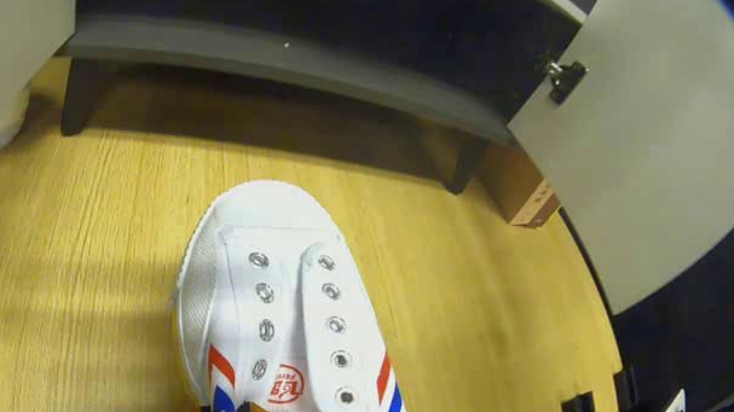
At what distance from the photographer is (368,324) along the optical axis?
0.528 feet

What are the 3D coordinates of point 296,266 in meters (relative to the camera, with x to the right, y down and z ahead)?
(-0.031, 0.031, 0.168)

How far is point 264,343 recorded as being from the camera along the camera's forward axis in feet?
0.44

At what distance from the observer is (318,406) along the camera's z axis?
0.398 feet

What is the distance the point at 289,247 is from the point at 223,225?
3.3 cm

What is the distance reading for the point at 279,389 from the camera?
0.13 meters

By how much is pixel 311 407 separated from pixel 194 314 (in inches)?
2.45

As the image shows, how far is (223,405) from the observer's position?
0.10 metres

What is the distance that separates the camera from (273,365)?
13.0 centimetres

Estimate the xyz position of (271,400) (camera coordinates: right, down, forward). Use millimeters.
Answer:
(-30, 81, 123)

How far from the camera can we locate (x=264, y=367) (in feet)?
0.42

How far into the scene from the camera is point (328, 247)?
0.18 metres

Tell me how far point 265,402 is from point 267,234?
8.7 centimetres

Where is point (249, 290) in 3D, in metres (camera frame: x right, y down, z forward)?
(-0.047, 0.039, 0.148)

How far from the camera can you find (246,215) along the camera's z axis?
0.586 feet
